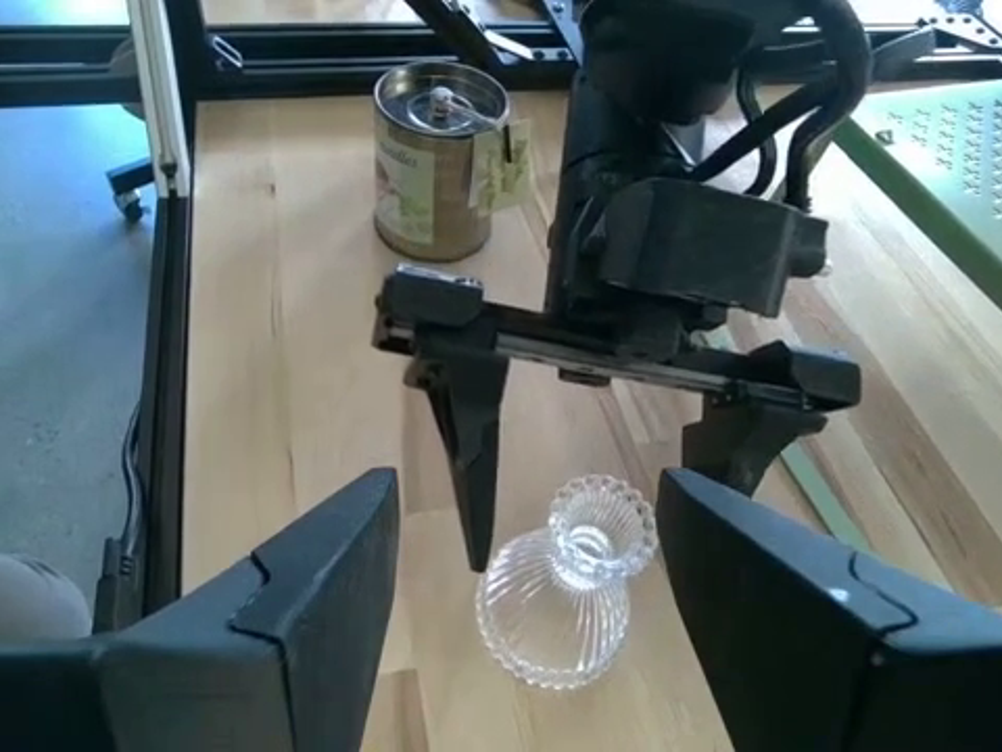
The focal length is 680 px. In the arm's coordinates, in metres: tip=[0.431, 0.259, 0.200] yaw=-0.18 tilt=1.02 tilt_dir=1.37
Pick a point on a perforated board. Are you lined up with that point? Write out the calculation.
Perforated board: pixel (994, 157)
Going straight down, the gripper lands at: (488, 736)
Gap right in the image: about 0.214 m
Gap up in the image: about 0.199 m
Image right, in the arm's axes = (cos(yaw), sin(yaw)) = (cos(-0.18), sin(-0.18)) = (0.984, -0.179)
Image up, in the arm's axes = (-sin(yaw), cos(yaw)) = (0.179, 0.984)
Move = gap right * image right + gap up * image up = 0.214 * (0.984, -0.179) + 0.199 * (0.179, 0.984) = (0.246, 0.158) m
New position = tip + move = (0.431, 0.259) + (0.246, 0.158) = (0.677, 0.417) m
Length of the move = sqrt(0.246^2 + 0.158^2) = 0.292 m
Lined up (within 0.02 m)? 0.292 >= 0.02, so no
